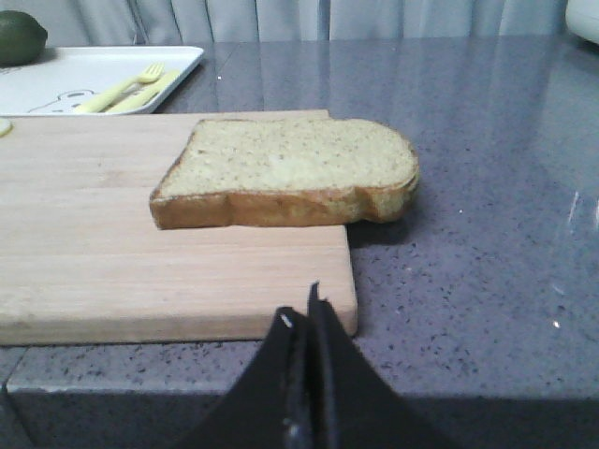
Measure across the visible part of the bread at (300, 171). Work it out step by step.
Actual span ≈ 14.0 cm
Opposite edges: (165, 174), (418, 169)
Apparent span = √((418 - 165)² + (174 - 169)²) = 253 px
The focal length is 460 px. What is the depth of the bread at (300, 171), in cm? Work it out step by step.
Distance from the camera = focal length · actual span / apparent span = 460 · 14.0 / 253 = 25.5 cm
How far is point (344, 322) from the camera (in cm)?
19.3
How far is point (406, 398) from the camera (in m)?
0.17
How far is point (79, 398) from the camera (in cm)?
18.1
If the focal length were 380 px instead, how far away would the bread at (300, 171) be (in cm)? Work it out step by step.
Distance from the camera = focal length · actual span / apparent span = 380 · 14.0 / 253 = 21.0 cm
